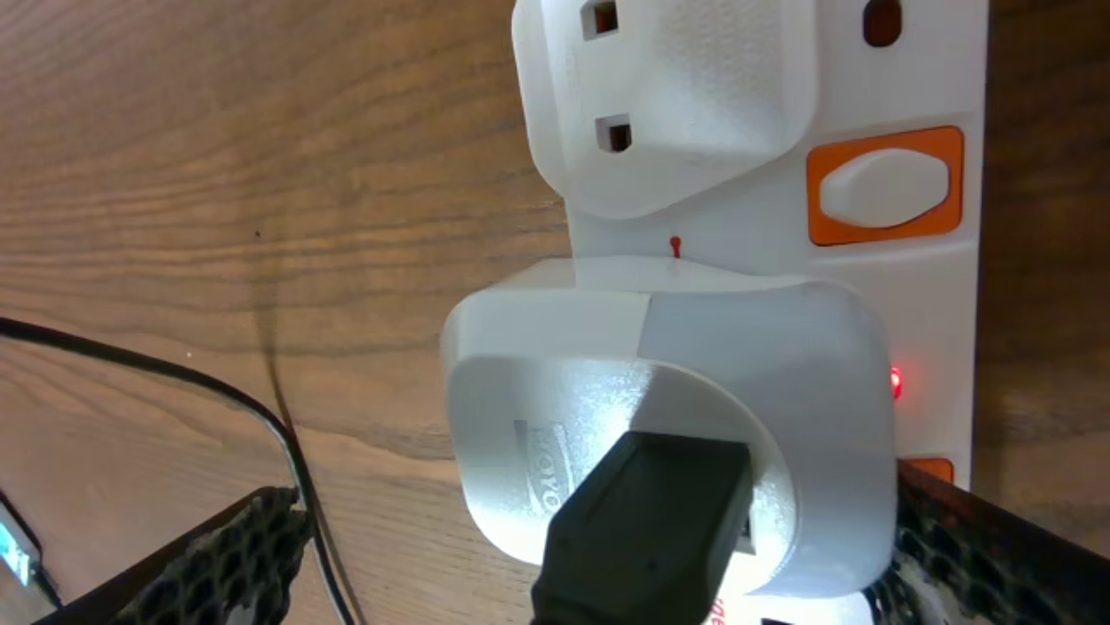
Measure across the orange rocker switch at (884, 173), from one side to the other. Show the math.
Real size ≈ 1.5 cm
Edge pixels: (881, 138), (891, 238)
Size in the image = √((891 - 881)² + (238 - 138)²) = 100 px
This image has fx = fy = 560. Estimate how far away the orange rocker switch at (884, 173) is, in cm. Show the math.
Distance = focal length · real size / size in the image = 560 · 1.5 / 100 = 8.4 cm
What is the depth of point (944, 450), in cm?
9.4
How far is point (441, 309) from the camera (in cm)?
16.1
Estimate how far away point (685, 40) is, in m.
0.084
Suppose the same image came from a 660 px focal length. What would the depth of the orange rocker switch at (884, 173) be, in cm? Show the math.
Distance = focal length · real size / size in the image = 660 · 1.5 / 100 = 9.9 cm
